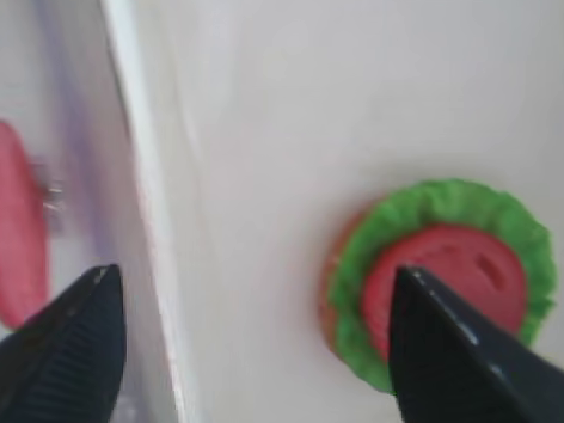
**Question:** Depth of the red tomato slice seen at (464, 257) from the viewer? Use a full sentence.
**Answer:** The camera sees the red tomato slice seen at (464, 257) at a depth of 11.2 inches.

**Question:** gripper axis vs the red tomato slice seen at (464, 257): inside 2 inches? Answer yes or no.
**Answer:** No.

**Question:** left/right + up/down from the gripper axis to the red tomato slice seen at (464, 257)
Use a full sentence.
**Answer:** The alignment correction needed for the red tomato slice seen at (464, 257) in the gripper's frame is 4.0 inches to the right and 3.2 inches down.

